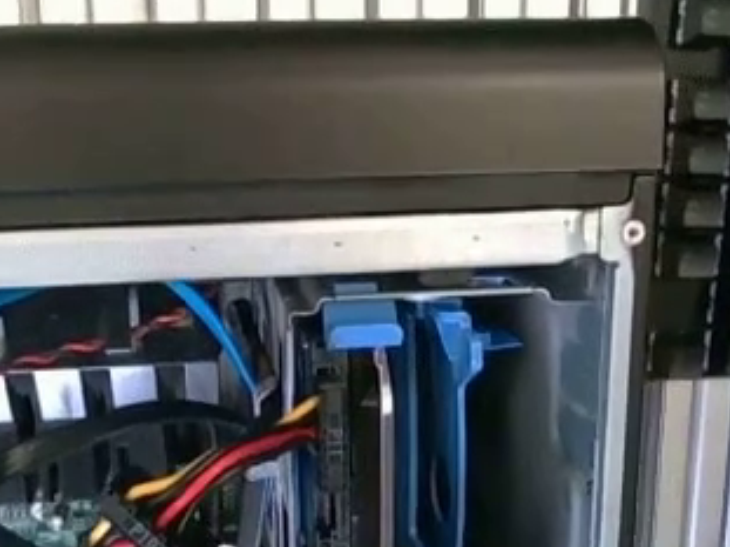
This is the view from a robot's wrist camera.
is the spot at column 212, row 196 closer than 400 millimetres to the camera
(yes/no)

Yes

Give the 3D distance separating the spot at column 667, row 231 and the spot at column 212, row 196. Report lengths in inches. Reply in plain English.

A string stretched from the spot at column 667, row 231 to the spot at column 212, row 196 would measure 9.1 inches.

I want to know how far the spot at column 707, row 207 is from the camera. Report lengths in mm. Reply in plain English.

Along the camera's viewing axis, the spot at column 707, row 207 is 347 millimetres out.

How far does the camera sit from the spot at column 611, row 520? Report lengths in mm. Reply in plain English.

From the lens, the spot at column 611, row 520 is about 207 millimetres away.

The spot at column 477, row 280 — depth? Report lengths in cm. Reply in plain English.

From the lens, the spot at column 477, row 280 is about 22.0 centimetres away.

